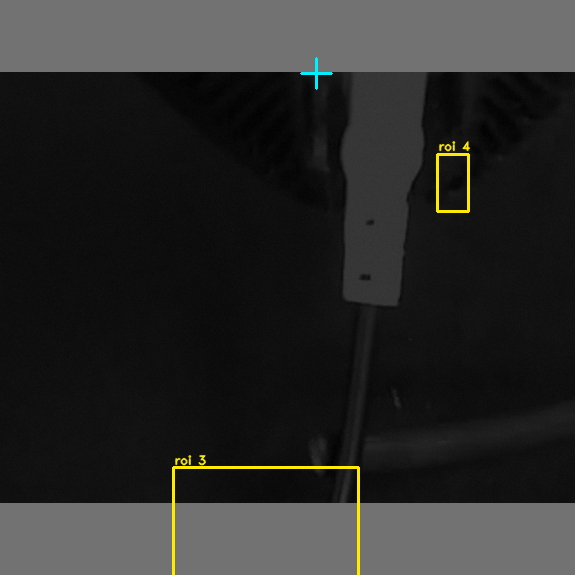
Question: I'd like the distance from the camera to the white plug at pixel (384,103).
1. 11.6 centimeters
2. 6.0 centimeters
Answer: 1

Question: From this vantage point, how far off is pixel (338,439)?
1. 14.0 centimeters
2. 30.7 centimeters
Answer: 1

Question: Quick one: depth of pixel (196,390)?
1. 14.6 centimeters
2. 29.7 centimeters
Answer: 1

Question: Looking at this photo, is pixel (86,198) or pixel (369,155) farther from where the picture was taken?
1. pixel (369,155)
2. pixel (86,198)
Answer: 2

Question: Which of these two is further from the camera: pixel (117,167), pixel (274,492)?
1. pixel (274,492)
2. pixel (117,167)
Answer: 2

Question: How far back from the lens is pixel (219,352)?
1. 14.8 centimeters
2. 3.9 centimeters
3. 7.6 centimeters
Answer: 1

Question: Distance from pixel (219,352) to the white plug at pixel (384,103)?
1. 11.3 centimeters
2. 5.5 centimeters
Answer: 2

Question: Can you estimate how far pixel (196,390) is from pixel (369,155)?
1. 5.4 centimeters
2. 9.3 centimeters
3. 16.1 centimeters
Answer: 1

